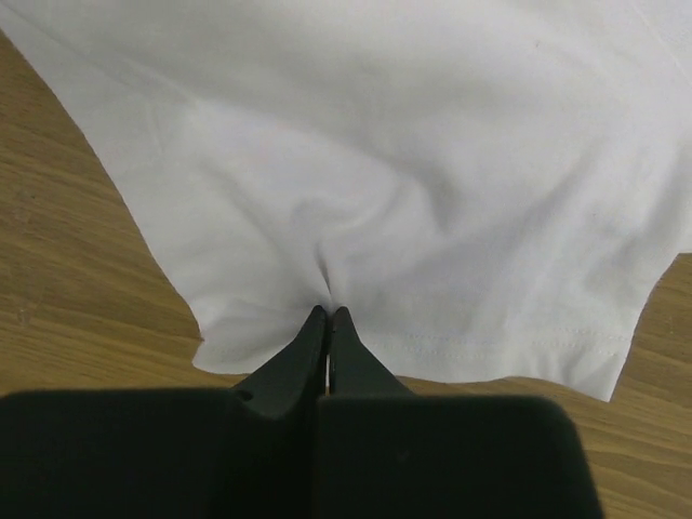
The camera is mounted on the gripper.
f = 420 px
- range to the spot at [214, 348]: 6.2 inches
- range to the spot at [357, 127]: 5.0 inches
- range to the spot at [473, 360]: 6.2 inches
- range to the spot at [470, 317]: 5.9 inches
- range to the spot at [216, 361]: 6.3 inches
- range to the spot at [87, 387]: 6.5 inches
